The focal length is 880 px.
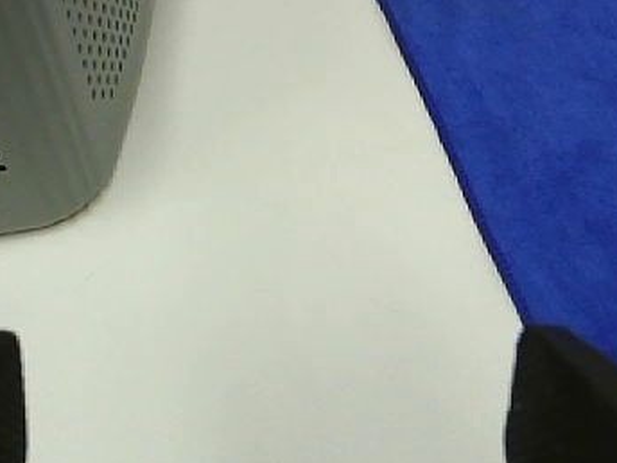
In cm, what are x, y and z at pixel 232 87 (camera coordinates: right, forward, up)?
(-4.5, 51.3, 8.5)

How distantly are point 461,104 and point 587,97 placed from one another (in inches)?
2.64

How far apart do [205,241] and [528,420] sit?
0.344 m

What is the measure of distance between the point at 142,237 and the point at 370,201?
0.119 m

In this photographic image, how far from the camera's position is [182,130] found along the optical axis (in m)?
0.497

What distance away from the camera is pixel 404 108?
0.494m

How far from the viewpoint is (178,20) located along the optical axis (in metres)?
0.552

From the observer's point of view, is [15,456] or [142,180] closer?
[15,456]

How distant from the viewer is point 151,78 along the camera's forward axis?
0.524m

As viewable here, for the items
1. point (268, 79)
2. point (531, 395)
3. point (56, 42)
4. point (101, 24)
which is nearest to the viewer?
point (531, 395)

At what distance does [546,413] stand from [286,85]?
1.364ft

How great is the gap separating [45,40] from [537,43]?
0.935 feet

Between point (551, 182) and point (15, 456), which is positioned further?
point (551, 182)

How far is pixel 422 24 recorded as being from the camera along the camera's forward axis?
0.533 m

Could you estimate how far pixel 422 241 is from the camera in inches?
17.42

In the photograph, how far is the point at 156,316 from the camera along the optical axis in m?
0.427

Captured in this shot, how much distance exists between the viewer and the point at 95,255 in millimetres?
450

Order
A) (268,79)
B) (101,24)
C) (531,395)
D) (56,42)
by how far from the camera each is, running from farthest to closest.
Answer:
(268,79), (101,24), (56,42), (531,395)

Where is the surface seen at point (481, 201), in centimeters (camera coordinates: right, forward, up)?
(8.7, 45.3, 1.5)

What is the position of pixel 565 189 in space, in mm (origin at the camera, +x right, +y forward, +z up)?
(129, 454, 22)

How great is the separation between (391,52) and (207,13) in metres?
0.124

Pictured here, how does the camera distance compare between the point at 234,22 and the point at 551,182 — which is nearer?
the point at 551,182

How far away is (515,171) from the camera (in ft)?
1.519
